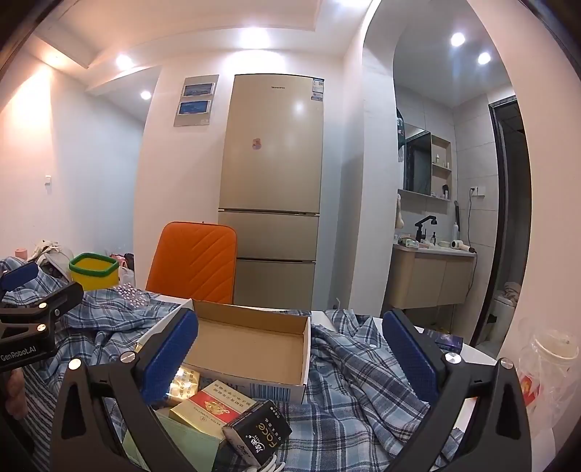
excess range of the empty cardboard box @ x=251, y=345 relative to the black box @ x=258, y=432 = 7.9 in
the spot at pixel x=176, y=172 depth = 59.3 in
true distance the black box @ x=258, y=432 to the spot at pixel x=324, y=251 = 61.8 in
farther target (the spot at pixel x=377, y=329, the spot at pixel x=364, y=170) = the spot at pixel x=364, y=170
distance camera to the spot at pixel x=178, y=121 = 56.6 in
